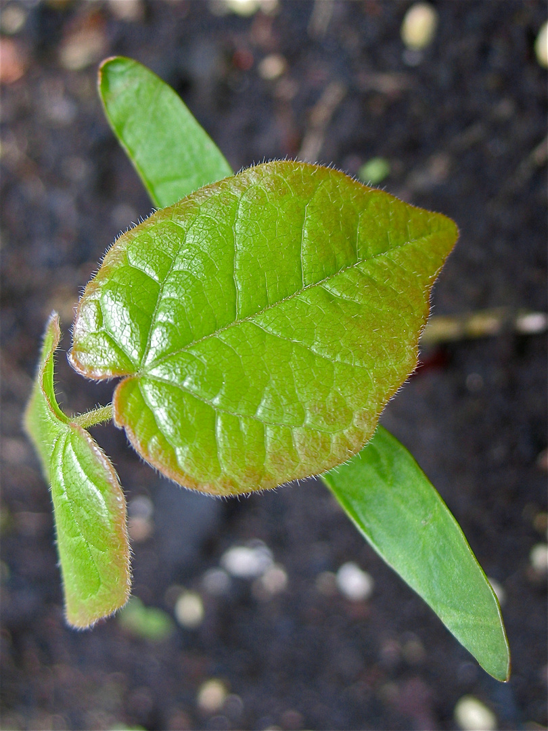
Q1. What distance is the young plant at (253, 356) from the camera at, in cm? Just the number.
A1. 8.5

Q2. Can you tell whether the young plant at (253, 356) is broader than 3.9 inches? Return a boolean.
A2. false

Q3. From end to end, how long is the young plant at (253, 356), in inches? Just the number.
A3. 3.1

